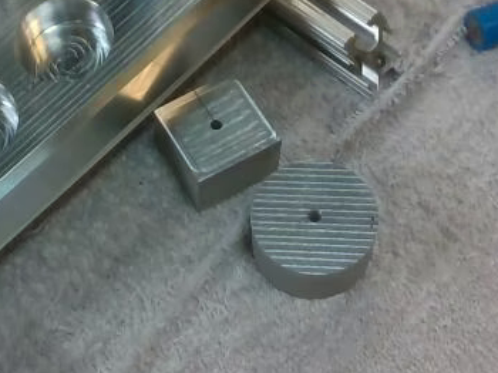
What distance separates the round disc from the camera? -> 33.6 cm
Tell me how far into the scene the square block sits, measured from the camera. -> 35.5 cm
Jaw opening for the round disc? -> 4.9 cm
How wide do my fingers need to spread to hold the square block? -> 4.4 cm
I want to know how far the white mat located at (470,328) is from the camera. -> 34.1 cm
